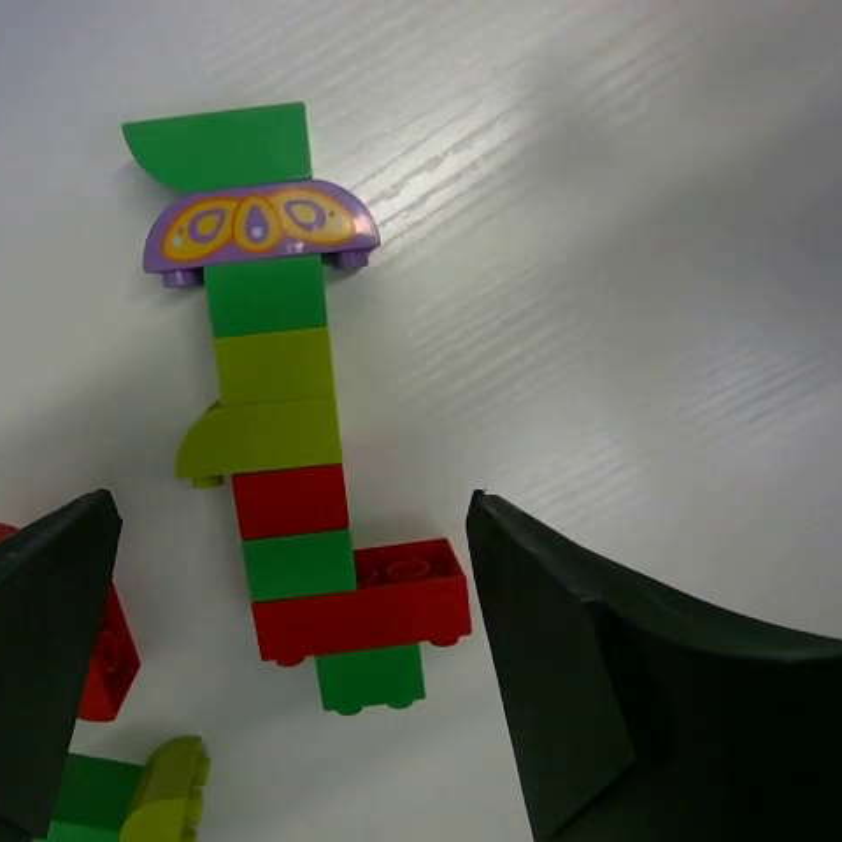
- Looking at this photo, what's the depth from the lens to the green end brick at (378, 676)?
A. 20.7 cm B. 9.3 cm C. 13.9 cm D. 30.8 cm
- A.
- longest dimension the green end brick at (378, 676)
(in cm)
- 3.1 cm
